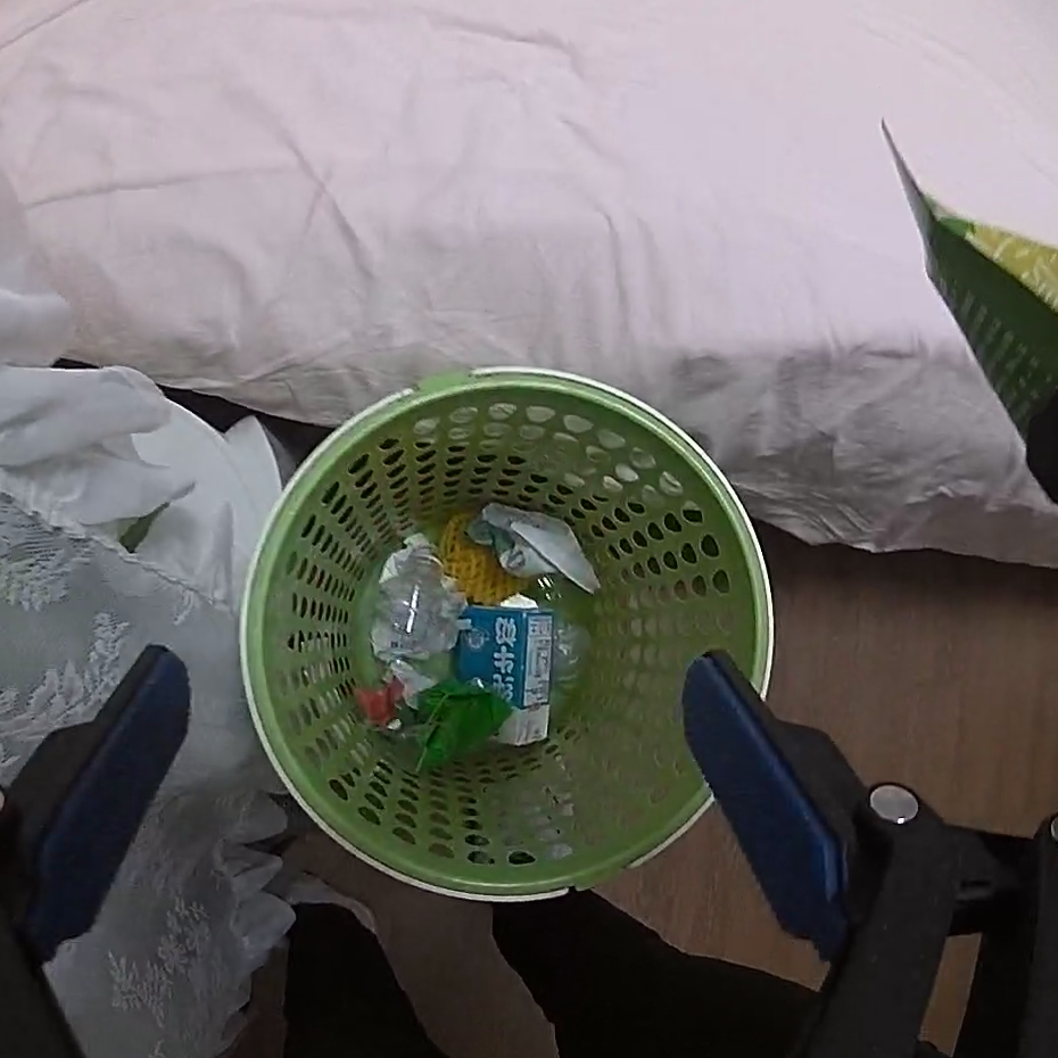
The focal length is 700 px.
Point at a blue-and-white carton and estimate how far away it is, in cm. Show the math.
Location: (505, 658)
Endpoints: (505, 604), (505, 744)
Size in the image = 744 - 604 = 140 px
Real size ~ 10.9 cm
Depth = focal length * real size / size in the image = 700 * 10.9 / 140 = 54.5 cm
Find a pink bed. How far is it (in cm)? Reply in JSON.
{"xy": [447, 82], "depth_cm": 42.6}
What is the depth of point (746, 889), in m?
0.801
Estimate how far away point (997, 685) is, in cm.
83.6
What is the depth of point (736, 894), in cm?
79.9
